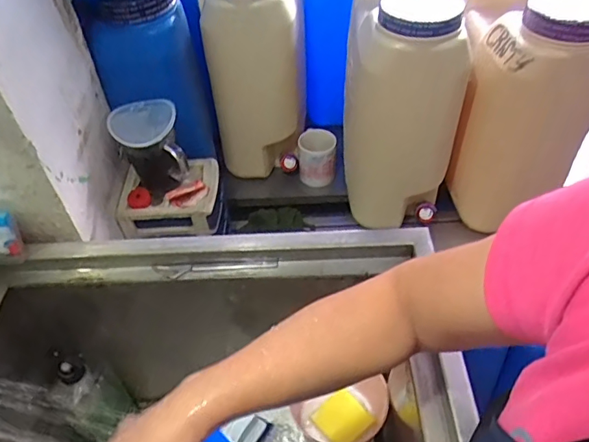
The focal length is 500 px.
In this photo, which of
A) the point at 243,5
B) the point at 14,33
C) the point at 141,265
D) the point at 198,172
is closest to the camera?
the point at 14,33

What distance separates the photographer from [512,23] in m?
0.810

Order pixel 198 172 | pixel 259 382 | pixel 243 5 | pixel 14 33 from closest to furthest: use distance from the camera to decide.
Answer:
pixel 259 382
pixel 14 33
pixel 243 5
pixel 198 172

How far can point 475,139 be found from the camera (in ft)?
2.925

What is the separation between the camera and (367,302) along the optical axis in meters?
0.409

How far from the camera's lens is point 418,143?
113.4 cm

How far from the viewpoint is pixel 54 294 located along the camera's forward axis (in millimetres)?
728

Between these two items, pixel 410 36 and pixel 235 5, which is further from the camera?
pixel 235 5

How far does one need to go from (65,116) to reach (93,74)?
0.137 meters

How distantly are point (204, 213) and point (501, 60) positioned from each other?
550 mm

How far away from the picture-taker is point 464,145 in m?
0.912

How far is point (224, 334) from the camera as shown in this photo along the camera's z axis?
1.045 metres

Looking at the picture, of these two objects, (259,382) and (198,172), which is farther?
(198,172)

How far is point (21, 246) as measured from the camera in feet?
2.161

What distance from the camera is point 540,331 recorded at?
0.971 feet

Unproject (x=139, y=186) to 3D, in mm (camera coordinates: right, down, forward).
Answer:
(-279, -62, 890)

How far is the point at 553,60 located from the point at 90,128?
696 mm

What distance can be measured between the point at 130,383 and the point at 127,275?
32.1 centimetres

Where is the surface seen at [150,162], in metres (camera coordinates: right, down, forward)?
(-0.239, -0.097, 0.819)

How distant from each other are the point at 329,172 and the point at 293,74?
0.228m

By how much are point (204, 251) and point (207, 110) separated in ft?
1.442

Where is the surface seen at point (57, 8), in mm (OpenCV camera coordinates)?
(-320, -286, 668)

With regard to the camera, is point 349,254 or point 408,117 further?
point 408,117
